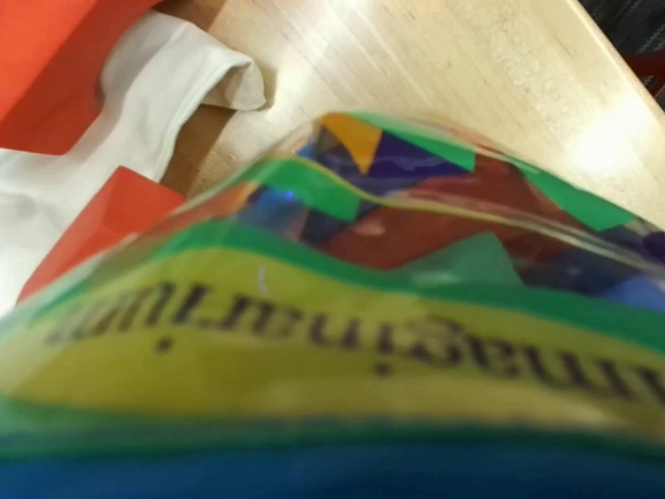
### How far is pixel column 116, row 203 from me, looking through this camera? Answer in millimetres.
226 mm

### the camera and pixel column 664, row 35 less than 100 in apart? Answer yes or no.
yes

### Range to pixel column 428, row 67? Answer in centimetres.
29.5 cm

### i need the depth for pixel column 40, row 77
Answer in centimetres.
22.1 cm

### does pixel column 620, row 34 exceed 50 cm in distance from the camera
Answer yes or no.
yes

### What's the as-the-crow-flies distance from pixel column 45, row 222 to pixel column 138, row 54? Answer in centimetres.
12.4 cm

